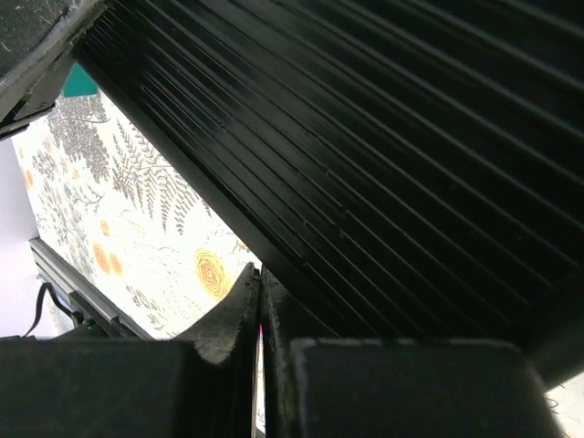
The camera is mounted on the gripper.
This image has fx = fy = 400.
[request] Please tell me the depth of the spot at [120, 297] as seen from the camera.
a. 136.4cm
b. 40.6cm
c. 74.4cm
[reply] b
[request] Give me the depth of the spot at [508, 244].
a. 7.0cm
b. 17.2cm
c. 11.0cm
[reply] a
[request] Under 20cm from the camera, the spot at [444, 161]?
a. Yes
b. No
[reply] a
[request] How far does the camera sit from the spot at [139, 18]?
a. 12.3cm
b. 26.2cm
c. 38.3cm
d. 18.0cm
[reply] a
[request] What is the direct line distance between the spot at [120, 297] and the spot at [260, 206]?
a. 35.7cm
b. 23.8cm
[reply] a
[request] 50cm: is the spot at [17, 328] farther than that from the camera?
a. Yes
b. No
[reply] a
